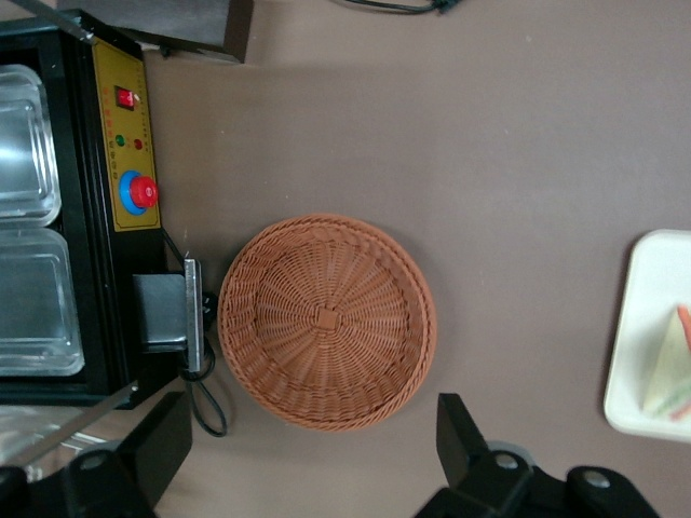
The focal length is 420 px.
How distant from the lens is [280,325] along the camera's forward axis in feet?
1.964

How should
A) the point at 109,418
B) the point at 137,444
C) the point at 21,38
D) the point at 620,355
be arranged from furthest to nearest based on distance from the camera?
the point at 109,418, the point at 620,355, the point at 21,38, the point at 137,444

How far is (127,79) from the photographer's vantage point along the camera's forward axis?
54.0 centimetres

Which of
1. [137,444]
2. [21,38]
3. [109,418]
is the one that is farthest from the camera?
[109,418]

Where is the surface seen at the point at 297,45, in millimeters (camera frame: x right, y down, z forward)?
(-68, -291, 554)

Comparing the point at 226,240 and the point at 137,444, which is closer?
the point at 137,444

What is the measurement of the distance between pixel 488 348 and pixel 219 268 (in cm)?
39.9

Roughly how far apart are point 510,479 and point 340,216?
439mm

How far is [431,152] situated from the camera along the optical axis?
0.547 metres

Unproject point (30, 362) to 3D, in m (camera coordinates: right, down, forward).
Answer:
(-0.425, 0.130, 0.557)

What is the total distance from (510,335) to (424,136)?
0.289 meters

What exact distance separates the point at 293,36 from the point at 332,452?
0.597 m

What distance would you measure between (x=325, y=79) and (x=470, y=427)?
529mm

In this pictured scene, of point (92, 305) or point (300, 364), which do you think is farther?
point (300, 364)

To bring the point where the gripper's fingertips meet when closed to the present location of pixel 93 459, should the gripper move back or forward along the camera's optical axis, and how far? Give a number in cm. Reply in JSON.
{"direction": "back", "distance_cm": 5.9}

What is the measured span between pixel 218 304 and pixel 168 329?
0.087 m

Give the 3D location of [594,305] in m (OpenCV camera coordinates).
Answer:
(0.321, 0.054, 0.543)

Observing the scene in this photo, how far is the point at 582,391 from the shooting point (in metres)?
0.562

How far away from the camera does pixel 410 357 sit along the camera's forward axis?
1.823ft

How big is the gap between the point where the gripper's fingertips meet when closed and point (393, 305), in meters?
0.410

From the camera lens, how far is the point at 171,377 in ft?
2.018

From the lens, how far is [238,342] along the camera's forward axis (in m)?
0.582

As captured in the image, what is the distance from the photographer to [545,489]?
0.100m

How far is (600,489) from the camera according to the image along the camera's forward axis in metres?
0.091

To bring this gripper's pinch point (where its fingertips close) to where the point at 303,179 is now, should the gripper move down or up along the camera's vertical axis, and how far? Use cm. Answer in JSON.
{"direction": "up", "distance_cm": 17.0}

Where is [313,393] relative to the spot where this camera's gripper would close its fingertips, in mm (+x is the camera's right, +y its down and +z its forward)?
(-38, 133, 438)

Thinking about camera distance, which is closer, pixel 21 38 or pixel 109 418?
pixel 21 38
